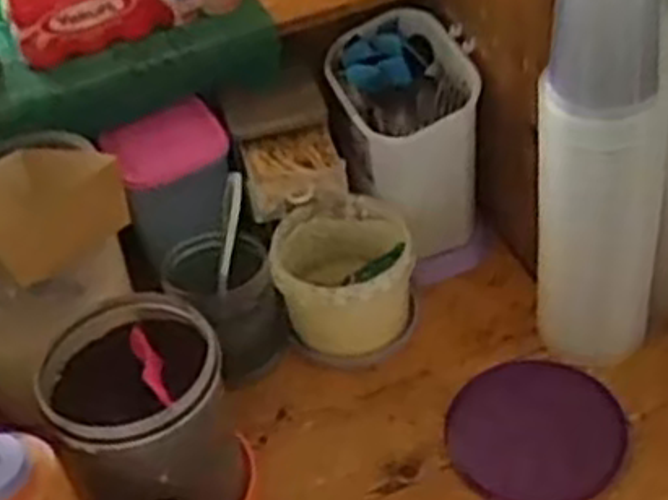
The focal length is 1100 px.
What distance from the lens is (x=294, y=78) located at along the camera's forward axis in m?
0.97

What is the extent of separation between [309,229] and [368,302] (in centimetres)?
9.5

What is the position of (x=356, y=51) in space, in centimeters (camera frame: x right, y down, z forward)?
(2.0, -17.4, 96.5)

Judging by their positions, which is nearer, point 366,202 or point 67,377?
point 67,377

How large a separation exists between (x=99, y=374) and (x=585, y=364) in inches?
15.42

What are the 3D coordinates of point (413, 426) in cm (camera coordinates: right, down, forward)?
(6.5, 14.3, 88.8)

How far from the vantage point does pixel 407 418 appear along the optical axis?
895 mm

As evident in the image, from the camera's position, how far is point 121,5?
36.15 inches

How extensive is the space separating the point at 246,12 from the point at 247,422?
345mm

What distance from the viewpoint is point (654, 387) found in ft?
2.89

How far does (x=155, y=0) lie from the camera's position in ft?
3.04

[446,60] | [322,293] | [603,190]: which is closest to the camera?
[603,190]

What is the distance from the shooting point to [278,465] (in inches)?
33.39

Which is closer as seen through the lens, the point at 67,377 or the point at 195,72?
the point at 67,377

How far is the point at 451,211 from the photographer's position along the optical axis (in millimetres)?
954

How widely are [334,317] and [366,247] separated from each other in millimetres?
96

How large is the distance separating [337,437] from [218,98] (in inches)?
11.86

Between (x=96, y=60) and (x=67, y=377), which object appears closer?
(x=67, y=377)

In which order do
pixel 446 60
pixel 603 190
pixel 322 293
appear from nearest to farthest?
pixel 603 190 < pixel 322 293 < pixel 446 60

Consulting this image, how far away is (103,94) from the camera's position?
0.92 meters

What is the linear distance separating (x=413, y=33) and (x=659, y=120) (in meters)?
0.31

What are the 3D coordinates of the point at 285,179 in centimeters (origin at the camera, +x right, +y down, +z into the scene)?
(-4.1, -6.0, 94.4)

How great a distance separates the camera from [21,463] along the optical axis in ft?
2.13
